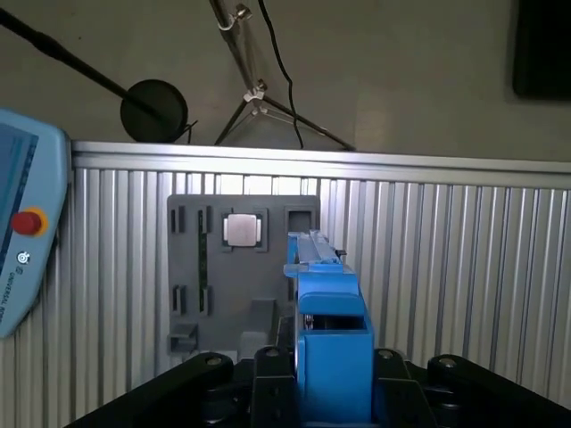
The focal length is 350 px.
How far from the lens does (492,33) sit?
127.5 cm

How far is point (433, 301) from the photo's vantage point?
0.486 metres

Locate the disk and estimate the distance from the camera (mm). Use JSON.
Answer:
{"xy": [332, 349], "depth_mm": 93}

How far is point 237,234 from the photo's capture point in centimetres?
46.0

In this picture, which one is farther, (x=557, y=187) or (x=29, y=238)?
(x=557, y=187)

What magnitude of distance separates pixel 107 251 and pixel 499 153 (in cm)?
135.6

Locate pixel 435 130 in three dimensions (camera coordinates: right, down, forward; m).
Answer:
(0.553, -0.318, 1.293)

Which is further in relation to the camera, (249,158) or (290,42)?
(290,42)

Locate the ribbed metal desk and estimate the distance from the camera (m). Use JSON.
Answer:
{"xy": [463, 267], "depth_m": 0.483}

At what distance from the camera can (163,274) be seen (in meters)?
0.484

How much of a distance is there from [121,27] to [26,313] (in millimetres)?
1153

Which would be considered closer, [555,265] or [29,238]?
[29,238]

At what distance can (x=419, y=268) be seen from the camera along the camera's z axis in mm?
484

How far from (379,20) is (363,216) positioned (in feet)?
3.559

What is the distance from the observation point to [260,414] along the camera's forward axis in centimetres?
7.4

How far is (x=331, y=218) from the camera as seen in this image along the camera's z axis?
0.480 m

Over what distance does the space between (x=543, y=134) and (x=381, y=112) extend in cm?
61.7

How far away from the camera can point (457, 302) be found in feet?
1.599

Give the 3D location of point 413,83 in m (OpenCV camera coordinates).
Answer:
(0.467, -0.491, 1.283)
